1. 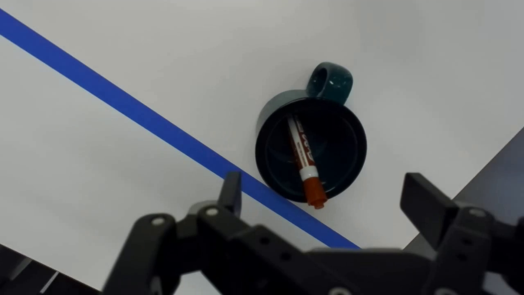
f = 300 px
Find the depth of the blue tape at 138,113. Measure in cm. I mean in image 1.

33.9 cm

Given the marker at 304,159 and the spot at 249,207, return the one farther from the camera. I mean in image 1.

the spot at 249,207

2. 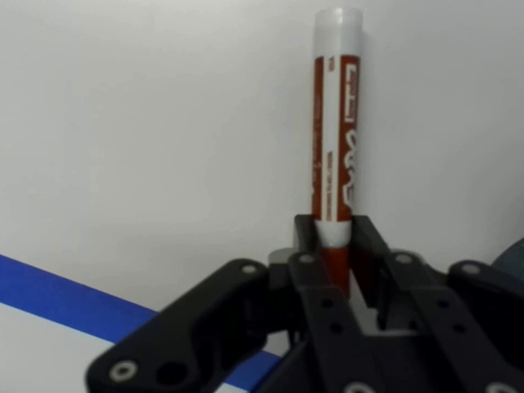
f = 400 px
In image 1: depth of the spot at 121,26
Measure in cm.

31.0 cm

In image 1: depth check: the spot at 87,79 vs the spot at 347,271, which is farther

the spot at 87,79

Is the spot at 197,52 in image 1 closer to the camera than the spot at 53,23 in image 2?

no

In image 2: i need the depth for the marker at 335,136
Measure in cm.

15.3 cm

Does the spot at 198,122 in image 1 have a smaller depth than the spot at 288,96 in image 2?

no

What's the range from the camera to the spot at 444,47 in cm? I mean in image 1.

33.6 cm

